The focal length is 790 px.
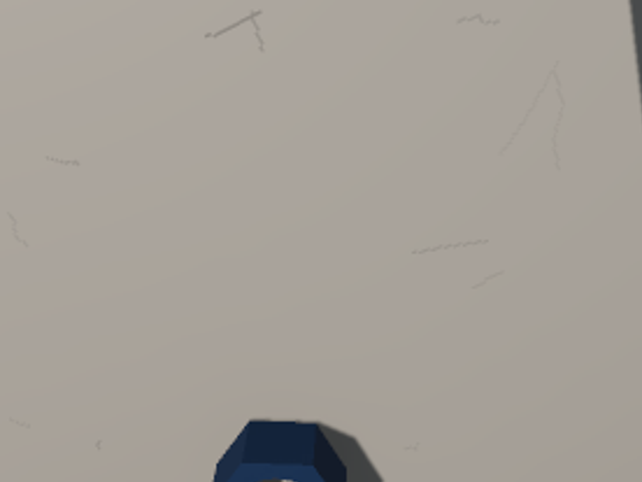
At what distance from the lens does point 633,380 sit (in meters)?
0.086

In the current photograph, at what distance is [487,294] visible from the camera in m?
0.082

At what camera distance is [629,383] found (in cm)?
8.6

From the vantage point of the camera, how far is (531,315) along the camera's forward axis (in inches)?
3.26

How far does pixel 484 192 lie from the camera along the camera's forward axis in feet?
0.250

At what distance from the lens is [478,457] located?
0.303ft

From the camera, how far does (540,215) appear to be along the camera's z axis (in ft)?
0.253

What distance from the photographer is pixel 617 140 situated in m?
0.073

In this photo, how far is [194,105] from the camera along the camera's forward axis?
0.241 feet
